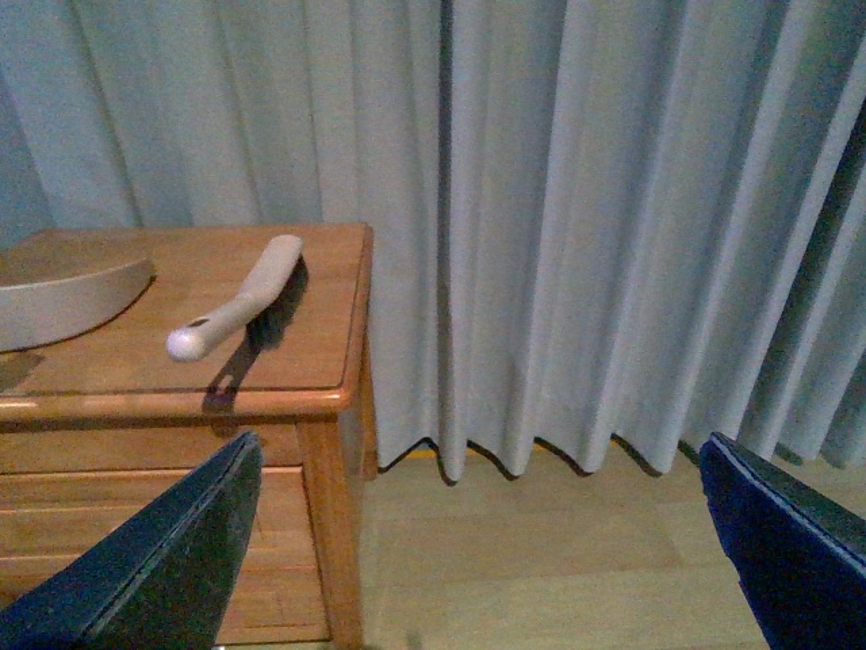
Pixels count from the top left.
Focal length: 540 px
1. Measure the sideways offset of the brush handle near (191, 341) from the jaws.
16.5 centimeters left
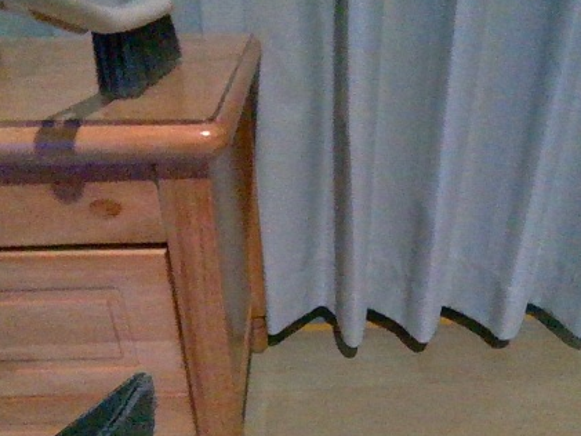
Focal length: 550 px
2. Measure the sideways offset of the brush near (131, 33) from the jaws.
16.9 centimeters left
